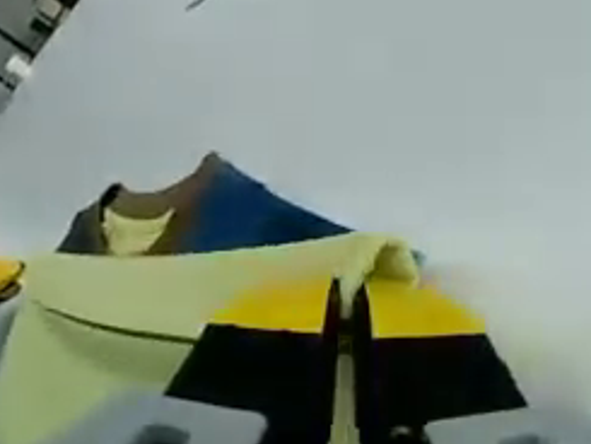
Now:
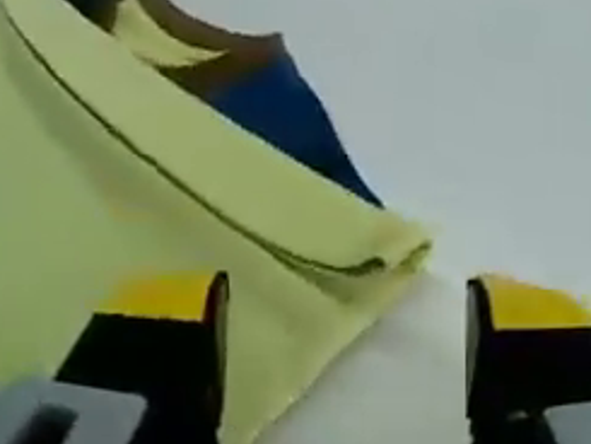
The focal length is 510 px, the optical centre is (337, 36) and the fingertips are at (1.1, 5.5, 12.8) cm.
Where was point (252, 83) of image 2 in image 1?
[208, 209]
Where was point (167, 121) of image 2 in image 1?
[166, 292]
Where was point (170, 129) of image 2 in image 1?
[170, 297]
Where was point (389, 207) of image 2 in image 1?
[354, 229]
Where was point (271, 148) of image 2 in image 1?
[242, 251]
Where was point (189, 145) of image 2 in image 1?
[188, 299]
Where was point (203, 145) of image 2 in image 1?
[197, 290]
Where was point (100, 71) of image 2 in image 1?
[111, 290]
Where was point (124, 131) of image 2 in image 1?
[144, 328]
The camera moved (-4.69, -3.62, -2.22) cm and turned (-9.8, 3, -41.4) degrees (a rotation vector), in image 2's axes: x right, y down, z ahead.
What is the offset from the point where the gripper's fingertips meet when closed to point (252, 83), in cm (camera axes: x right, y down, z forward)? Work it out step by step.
In image 1: (208, 209)
Lens distortion: too large to triangulate
Depth by eye ≈ 21.8 cm
Right of the camera = (x − centre x) × depth / focal length = (252 − 337) × 21.8 / 510 = -3.6 cm
Down from the camera = (y − centre y) × depth / focal length = (83 − 36) × 21.8 / 510 = 2.0 cm
From the fingertips = (right, down, depth) − fingertips = (-3.6, 2.0, 21.8) − (1.1, 5.5, 12.8) = (-4.7, -3.5, 9.0) cm
Would closing now pinch that exact spot? no
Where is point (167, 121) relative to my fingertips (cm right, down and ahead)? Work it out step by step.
In image 1: (166, 292)
Lens distortion: too large to triangulate
Depth by eye ≈ 20.5 cm
Right of the camera ≈ -7.2 cm
Down from the camera ≈ 3.6 cm
From the fingertips = (right, down, depth) − fingertips = (-7.2, 3.6, 20.5) − (1.1, 5.5, 12.8) = (-8.3, -1.9, 7.7) cm
Would closing now pinch that exact spot? no
